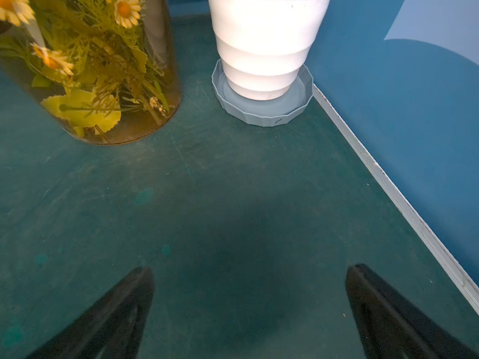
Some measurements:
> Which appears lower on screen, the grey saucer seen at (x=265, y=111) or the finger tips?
In the photo, the finger tips appear lower than the grey saucer seen at (x=265, y=111).
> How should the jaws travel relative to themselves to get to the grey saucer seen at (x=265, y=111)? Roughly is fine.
The fingertips will meet the grey saucer seen at (x=265, y=111) after a gripper-frame move of 21 millimeters right, 27 millimeters up and 217 millimeters forward.
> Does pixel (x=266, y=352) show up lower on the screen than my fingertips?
Yes.
